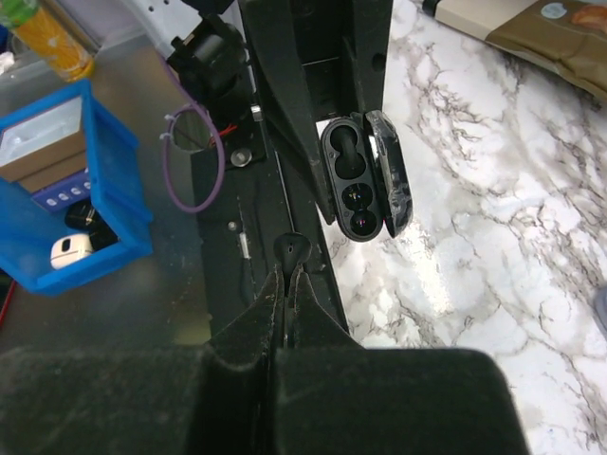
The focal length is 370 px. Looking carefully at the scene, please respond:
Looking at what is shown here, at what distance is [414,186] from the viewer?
0.453m

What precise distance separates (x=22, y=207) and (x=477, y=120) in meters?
0.601

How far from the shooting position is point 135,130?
1.941 feet

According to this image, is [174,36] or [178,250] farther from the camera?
[178,250]

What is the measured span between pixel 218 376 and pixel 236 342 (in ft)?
0.120

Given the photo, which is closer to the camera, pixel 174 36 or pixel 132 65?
pixel 174 36

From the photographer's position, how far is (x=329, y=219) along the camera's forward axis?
0.212 meters

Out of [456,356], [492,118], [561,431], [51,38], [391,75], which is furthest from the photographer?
[51,38]

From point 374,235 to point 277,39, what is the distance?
110 mm

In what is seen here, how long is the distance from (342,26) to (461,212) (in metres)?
0.297

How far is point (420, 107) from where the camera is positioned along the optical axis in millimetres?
490

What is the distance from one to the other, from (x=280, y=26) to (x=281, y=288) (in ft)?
0.411

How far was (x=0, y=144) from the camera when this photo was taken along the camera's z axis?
18.76 inches

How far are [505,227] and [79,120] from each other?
0.527m

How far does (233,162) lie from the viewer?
1.695 feet

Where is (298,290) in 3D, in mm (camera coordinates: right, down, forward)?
(-2, 19, 116)

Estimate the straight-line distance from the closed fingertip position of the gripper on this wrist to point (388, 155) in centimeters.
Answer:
7.7

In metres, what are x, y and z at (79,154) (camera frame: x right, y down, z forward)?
(-0.292, -0.096, 0.475)

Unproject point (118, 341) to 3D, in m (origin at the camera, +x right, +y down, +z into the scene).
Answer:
(-0.237, 0.142, 0.466)

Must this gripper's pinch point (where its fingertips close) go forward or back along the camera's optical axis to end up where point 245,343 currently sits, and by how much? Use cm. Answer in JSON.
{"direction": "back", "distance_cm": 7.2}

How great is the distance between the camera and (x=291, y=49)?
180mm

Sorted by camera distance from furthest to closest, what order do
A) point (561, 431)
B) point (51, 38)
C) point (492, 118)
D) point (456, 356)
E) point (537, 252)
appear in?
point (51, 38) → point (492, 118) → point (537, 252) → point (561, 431) → point (456, 356)

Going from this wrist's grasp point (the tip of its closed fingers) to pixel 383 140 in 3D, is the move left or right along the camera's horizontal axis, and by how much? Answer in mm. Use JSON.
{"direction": "right", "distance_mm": 43}

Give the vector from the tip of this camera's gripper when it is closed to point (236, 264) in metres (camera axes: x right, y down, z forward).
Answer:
(-0.081, 0.025, 0.317)

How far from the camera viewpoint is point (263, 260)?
0.461 m

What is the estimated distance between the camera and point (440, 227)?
428mm
